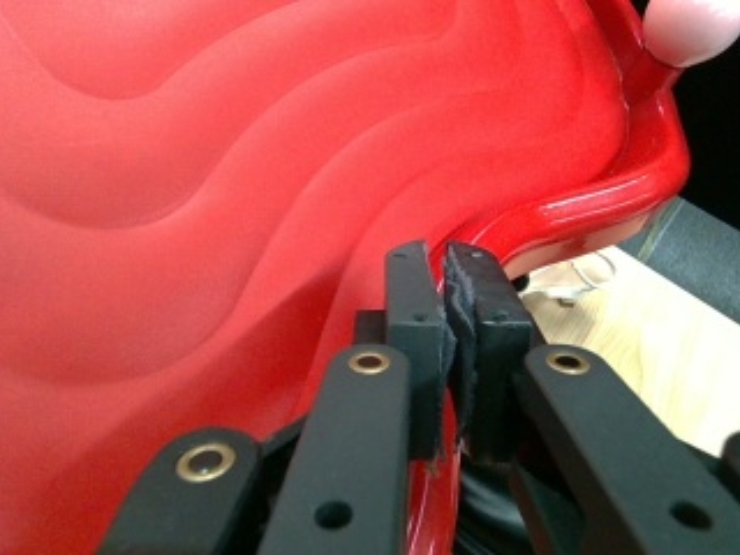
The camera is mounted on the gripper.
The spot at pixel (687, 93) and the spot at pixel (65, 359) differ in depth, and the closer of them is the spot at pixel (65, 359).
Looking through the camera, the spot at pixel (116, 93) is about 102 millimetres away.
Straight-line distance, the spot at pixel (398, 304) to the spot at pixel (519, 209): 68 millimetres.
Between the spot at pixel (389, 28) and the spot at pixel (398, 304), the one closer to the camera is the spot at pixel (398, 304).
Subtracting the depth of the spot at pixel (49, 248) from that of the spot at pixel (519, 209) gives 42 millimetres.
